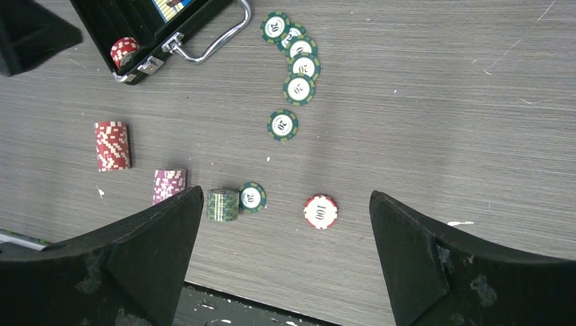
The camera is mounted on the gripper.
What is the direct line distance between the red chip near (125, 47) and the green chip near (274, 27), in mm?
196
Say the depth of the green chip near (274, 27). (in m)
0.369
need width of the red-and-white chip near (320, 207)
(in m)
0.042
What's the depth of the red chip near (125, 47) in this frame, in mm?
379
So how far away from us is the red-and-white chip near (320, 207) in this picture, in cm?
35.6
